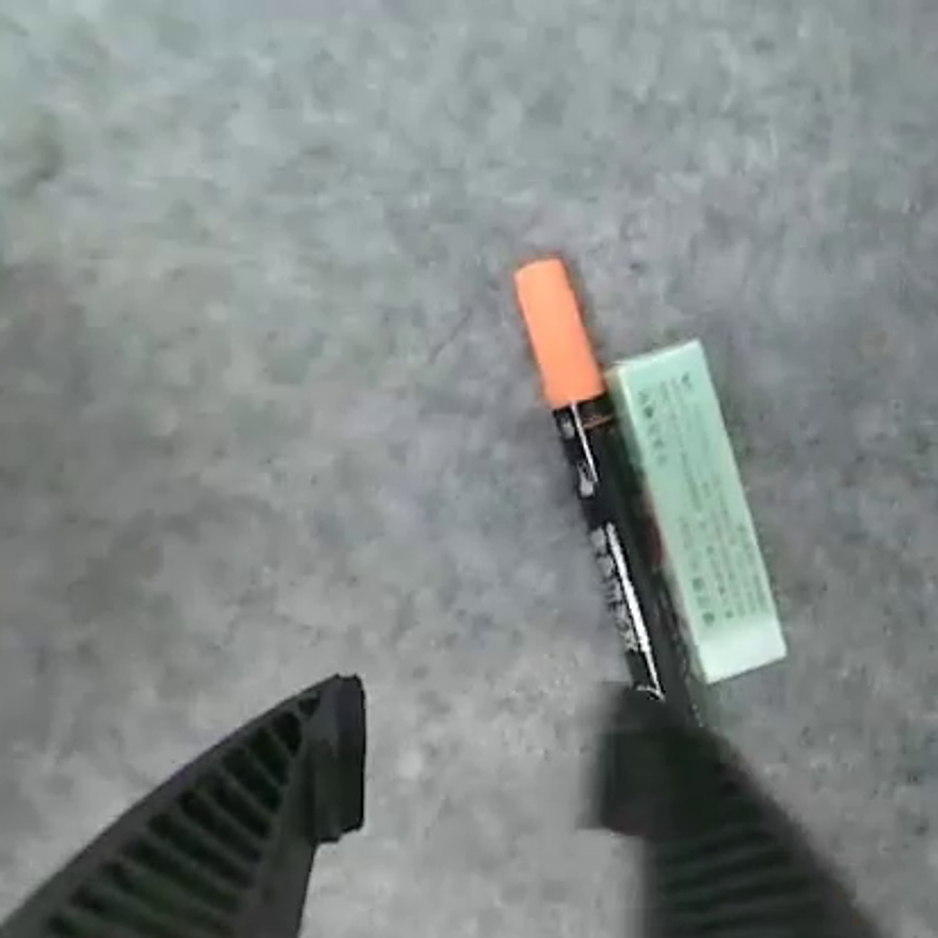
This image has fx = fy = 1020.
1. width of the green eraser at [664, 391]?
1.8 cm.
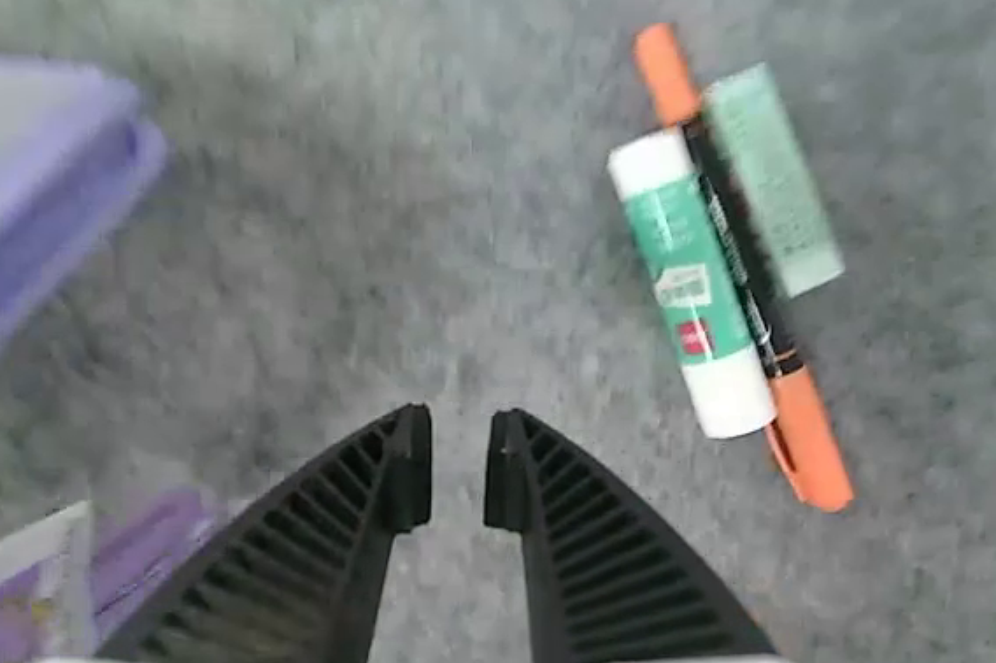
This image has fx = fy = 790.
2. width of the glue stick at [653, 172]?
2.0 cm.
